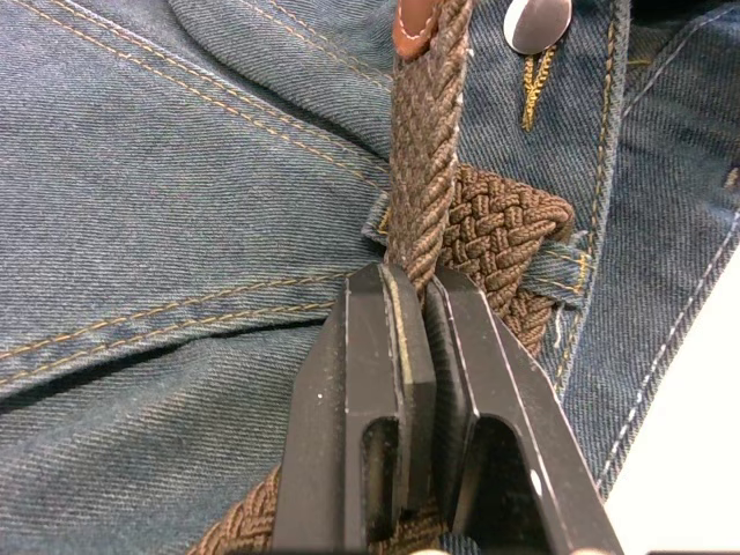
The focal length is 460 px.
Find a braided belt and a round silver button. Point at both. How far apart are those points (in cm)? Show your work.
Braided belt: at (427, 150), depth ≈ 7.8 cm
Round silver button: at (539, 20), depth ≈ 10.8 cm
Difference in the image plane ≈ 5.1 cm
Depth difference = 10.8 - 7.8 = 3.0 cm
Straight-line distance = √(difference in the image plane² + depth difference²) = √(5.1² + 3.0²) = 5.9 cm
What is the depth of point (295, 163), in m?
0.112
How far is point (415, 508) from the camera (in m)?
0.068
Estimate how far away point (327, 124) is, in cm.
11.7
